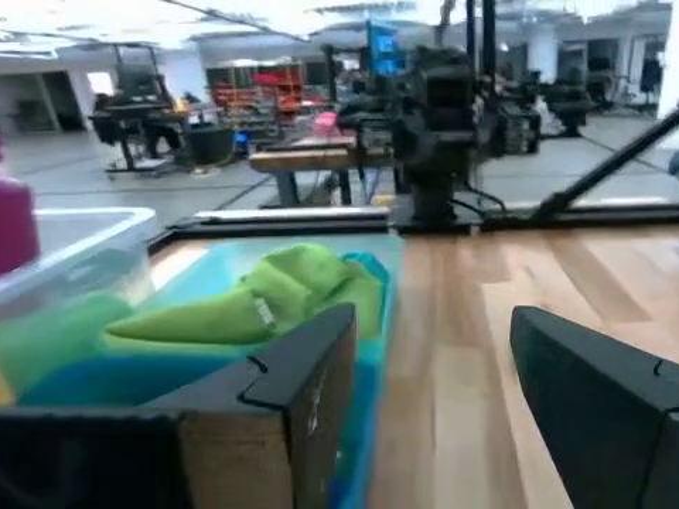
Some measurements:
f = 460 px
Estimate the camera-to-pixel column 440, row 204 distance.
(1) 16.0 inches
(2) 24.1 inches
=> (2)
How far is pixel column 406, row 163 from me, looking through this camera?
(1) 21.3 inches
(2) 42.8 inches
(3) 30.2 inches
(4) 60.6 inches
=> (1)
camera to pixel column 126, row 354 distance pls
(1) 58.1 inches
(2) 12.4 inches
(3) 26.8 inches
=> (2)
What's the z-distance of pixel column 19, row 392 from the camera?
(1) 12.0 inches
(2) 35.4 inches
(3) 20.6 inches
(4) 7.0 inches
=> (1)
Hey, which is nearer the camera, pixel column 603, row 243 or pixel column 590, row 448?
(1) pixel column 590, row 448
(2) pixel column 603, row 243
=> (1)
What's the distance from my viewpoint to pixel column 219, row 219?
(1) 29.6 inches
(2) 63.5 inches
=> (1)
